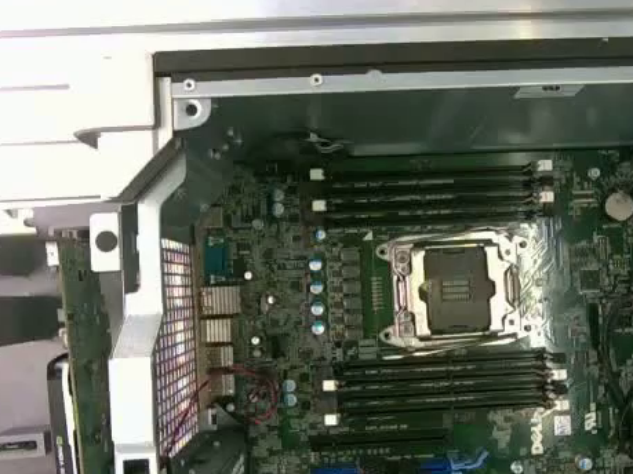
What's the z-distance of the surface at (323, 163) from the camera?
About 36.0 cm from the camera.

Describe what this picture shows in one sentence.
The picture looks into an open computer case at a green motherboard with a silver-framed processor socket between two groups of long black slots.

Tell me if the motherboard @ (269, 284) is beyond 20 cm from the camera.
yep

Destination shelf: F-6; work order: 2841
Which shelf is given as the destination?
The destination shelf is F-6.

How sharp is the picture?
Somewhat soft and grainy

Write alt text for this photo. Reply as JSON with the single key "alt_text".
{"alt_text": "View into an open metal computer case with a green circuit board, a silver-framed processor socket and rows of black slots."}

